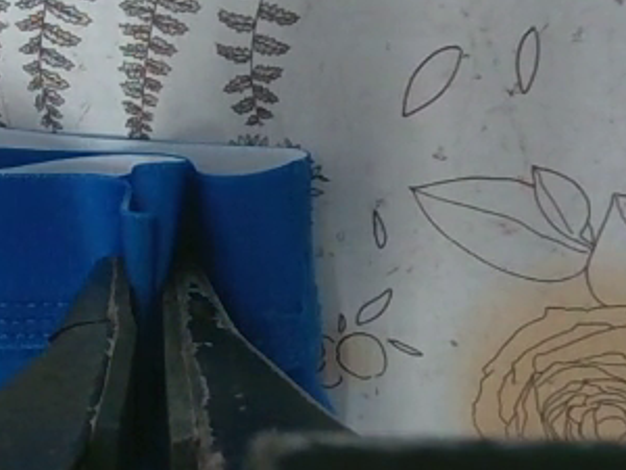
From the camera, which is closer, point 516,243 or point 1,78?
point 516,243

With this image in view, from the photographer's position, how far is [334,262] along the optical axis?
0.482ft

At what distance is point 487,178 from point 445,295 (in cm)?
1.9

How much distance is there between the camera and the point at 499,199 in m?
0.14

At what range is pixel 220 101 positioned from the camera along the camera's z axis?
0.14 m

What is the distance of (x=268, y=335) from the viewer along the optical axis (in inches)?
5.53

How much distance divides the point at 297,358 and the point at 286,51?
48mm

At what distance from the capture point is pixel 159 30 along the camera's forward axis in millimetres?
145

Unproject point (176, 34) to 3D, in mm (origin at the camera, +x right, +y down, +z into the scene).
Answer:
(-22, -33, 144)

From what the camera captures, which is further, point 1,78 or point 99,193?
point 1,78

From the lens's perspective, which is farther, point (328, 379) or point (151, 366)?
point (328, 379)

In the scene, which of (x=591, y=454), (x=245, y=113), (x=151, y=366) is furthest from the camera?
(x=245, y=113)

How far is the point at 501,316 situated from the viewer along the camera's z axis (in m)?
0.14

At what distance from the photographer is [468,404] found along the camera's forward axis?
0.15 meters

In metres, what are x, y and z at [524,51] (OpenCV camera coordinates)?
(0.028, -0.025, 0.128)

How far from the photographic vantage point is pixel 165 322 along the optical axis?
0.12m

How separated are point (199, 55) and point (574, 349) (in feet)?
0.23

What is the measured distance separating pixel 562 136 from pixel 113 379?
7.1 cm

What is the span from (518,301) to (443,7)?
0.145 ft

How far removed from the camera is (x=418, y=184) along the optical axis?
0.456 ft

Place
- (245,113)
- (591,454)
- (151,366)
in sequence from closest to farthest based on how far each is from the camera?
(591,454), (151,366), (245,113)

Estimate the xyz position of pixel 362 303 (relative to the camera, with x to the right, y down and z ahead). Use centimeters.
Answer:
(0.7, 1.1, 14.8)
